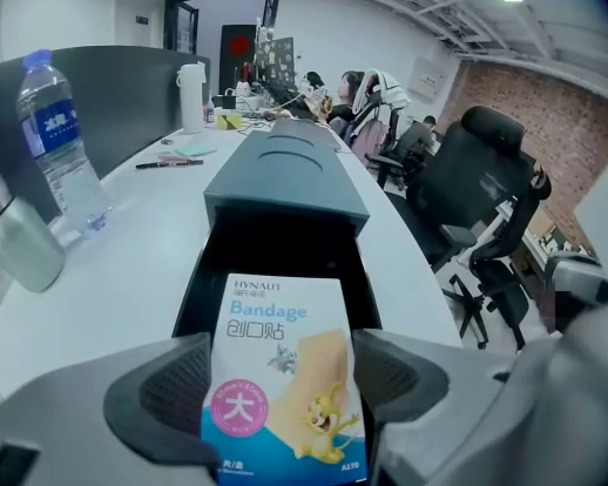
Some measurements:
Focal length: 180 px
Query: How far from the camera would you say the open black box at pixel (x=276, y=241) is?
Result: It's about 17.1 centimeters away.
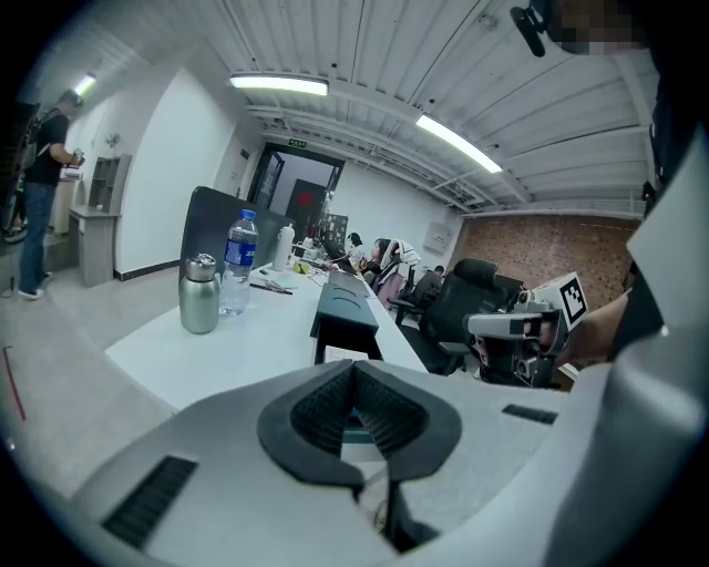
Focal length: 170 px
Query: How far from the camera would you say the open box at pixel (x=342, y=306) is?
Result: It's about 42.7 centimeters away.
